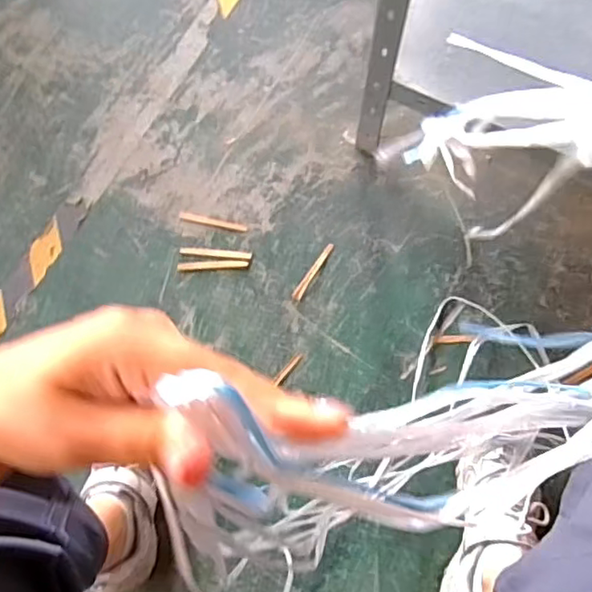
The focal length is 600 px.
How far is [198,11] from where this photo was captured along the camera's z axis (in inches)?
43.20

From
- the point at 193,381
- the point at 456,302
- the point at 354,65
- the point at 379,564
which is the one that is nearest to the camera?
the point at 193,381

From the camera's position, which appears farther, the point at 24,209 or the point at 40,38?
the point at 40,38

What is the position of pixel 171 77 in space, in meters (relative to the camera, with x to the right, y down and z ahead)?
(-0.217, -0.379, 1.040)

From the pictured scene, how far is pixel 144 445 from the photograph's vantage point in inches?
7.95

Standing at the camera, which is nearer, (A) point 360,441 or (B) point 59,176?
(A) point 360,441

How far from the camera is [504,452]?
792 millimetres

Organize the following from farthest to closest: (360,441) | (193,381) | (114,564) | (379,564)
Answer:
1. (379,564)
2. (114,564)
3. (360,441)
4. (193,381)

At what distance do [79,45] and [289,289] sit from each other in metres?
0.59

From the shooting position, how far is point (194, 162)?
3.225ft

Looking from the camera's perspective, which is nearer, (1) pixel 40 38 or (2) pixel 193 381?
(2) pixel 193 381

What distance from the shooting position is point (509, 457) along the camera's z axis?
78.7cm

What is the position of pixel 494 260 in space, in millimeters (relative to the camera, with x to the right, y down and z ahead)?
(314, -56, 944)

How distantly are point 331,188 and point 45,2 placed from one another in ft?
2.10

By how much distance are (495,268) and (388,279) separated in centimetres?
17.2

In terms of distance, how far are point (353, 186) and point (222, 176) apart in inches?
8.39

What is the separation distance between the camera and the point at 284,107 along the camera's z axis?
3.363ft

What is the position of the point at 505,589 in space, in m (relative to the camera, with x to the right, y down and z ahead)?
(0.211, 0.295, 0.598)

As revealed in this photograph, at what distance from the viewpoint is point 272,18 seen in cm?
109.1

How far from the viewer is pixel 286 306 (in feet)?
2.99

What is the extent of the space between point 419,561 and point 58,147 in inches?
33.39

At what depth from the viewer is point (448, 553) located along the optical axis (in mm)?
811

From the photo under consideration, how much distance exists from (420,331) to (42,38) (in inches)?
32.84
